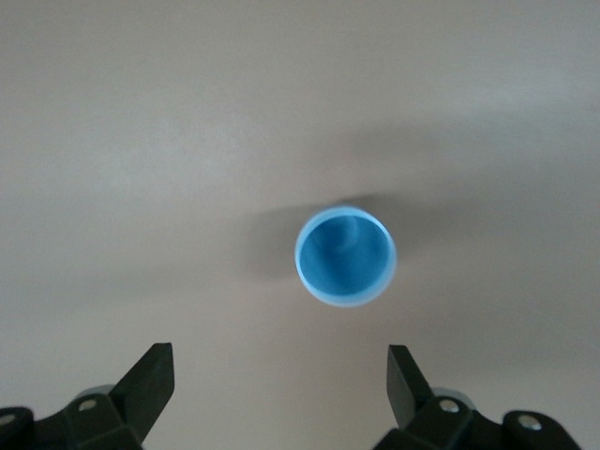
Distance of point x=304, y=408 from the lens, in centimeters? Its depth is about 43.1 centimeters.
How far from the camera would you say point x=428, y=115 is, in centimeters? 36.1 centimeters from the camera.
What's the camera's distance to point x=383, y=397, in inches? Looks like 16.8 inches.
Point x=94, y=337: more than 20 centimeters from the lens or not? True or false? true
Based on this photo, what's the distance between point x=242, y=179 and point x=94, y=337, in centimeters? approx 25.2 centimeters
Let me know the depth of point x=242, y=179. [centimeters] Roughly 37.6 centimeters.
